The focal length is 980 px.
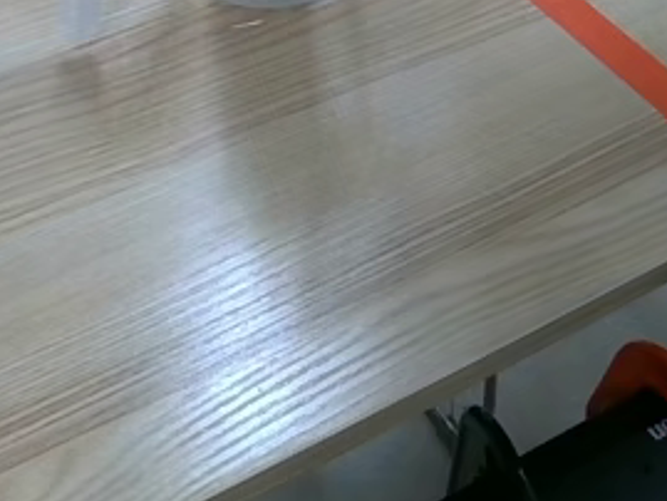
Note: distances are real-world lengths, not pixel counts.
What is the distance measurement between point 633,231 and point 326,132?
0.378 feet

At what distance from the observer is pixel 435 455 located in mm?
1061

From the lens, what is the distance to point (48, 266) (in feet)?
1.065

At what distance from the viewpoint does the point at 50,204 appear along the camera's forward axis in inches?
13.44

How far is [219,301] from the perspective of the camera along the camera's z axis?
31.9 cm

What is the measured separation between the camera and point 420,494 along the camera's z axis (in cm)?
103.1

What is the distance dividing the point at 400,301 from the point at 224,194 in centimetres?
7.5

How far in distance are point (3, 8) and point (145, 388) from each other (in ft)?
0.652

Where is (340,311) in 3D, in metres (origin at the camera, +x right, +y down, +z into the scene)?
(0.002, 0.020, 0.319)

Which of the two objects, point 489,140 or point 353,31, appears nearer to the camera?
point 489,140

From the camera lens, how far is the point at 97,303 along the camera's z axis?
0.316 meters

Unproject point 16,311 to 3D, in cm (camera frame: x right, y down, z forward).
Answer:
(-10.4, 2.0, 31.2)

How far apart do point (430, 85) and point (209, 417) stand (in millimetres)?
168

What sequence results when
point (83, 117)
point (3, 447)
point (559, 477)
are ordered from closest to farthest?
point (3, 447) → point (83, 117) → point (559, 477)

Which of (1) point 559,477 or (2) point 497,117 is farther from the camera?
(1) point 559,477

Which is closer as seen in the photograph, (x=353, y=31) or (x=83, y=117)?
(x=83, y=117)

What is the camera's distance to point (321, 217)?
344 mm

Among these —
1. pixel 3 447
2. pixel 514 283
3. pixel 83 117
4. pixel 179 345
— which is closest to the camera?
pixel 3 447

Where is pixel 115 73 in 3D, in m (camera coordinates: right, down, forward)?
(-0.086, -0.070, 0.386)

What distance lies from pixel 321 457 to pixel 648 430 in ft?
1.003

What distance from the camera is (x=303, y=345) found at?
31.0 centimetres

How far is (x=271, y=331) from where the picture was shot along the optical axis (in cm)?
31.3

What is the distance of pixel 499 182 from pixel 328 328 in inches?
3.53
